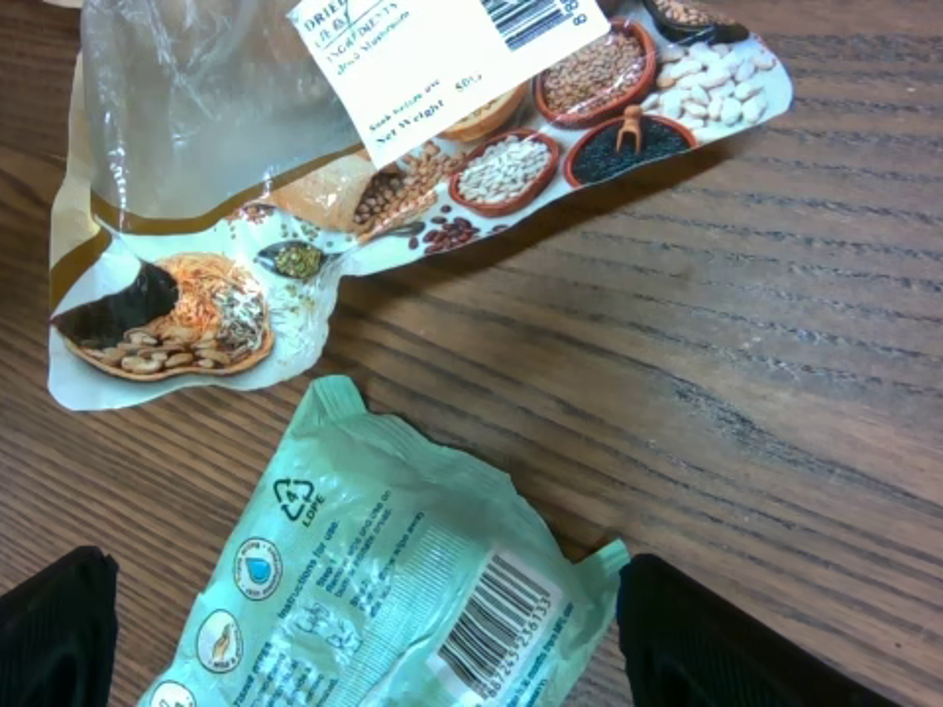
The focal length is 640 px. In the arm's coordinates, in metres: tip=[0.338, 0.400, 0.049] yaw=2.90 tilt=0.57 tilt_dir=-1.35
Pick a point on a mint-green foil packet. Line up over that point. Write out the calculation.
Mint-green foil packet: at (380, 560)
Going straight down, the gripper lands at: (428, 538)
Error right in the picture ≈ -0.010 m
Error up in the picture ≈ -0.006 m
Picture right, in the arm's axes = (cos(yaw), sin(yaw)) = (cos(2.90), sin(2.90)) = (-0.971, 0.239)
Picture up, in the arm's axes = (-sin(yaw), cos(yaw)) = (-0.239, -0.971)
Move = error right × picture right + error up × picture up = -0.010 × (-0.971, 0.239) + (-0.006) × (-0.239, -0.971) = (0.011, 0.003) m
Target = tip + move = (0.338, 0.400) + (0.011, 0.003) = (0.349, 0.403) m
Length of the move = √(0.011² + 0.003²) = 0.011 m
Lined up already (within 0.02 m)? 0.011 < 0.02, so yes
